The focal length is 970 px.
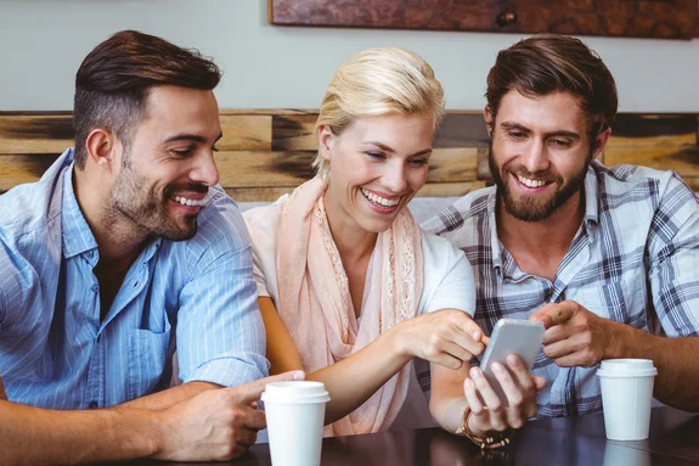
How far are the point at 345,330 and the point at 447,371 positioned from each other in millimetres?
255

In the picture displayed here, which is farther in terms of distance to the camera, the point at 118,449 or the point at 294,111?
the point at 294,111

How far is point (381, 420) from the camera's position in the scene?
201 cm

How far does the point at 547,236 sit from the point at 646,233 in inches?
8.6

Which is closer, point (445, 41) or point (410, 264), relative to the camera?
point (410, 264)

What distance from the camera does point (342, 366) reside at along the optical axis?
1.80 metres

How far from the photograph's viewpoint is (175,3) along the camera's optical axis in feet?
8.18

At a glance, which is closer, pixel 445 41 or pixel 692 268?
pixel 692 268

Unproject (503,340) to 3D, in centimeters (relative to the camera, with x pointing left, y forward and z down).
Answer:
(-21, 135, 15)

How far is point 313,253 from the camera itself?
80.2 inches

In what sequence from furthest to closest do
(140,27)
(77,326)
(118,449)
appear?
(140,27), (77,326), (118,449)

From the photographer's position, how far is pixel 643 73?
300cm

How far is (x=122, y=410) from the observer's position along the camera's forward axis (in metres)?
1.37

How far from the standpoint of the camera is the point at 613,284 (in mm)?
2185

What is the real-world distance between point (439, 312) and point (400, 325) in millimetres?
122

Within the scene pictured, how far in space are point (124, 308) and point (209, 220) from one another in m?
0.22

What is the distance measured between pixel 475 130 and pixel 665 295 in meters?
0.83

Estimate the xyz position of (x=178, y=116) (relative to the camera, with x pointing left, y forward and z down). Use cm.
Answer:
(29, 166, -20)

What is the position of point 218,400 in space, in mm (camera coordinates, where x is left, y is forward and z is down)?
(191, 1416, 244)

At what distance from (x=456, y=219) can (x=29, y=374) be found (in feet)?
3.44

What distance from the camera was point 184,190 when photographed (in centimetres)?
170

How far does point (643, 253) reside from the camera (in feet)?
7.22

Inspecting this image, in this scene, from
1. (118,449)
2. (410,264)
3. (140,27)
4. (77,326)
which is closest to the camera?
(118,449)
